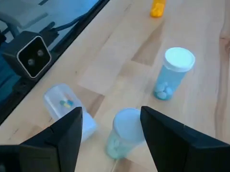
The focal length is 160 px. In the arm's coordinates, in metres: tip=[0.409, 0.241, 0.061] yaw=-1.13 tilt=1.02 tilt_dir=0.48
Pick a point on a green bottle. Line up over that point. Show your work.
Green bottle: at (123, 133)
Where the gripper would land: (114, 116)
Gap right in the image ~ 0.005 m
Gap up in the image ~ -0.013 m
Image right, in the arm's axes = (cos(yaw), sin(yaw)) = (cos(-1.13), sin(-1.13)) = (0.427, -0.904)
Image up, in the arm's axes = (-sin(yaw), cos(yaw)) = (0.904, 0.427)
Move = gap right * image right + gap up * image up = 0.005 * (0.427, -0.904) + (-0.013) * (0.904, 0.427) = (-0.010, -0.010) m
Goal = tip + move = (0.409, 0.241) + (-0.010, -0.010) = (0.399, 0.231) m
Length of the move = sqrt((-0.010)**2 + (-0.010)**2) = 0.014 m
Lined up to begin with (within 0.02 m)? 0.014 < 0.02, so yes
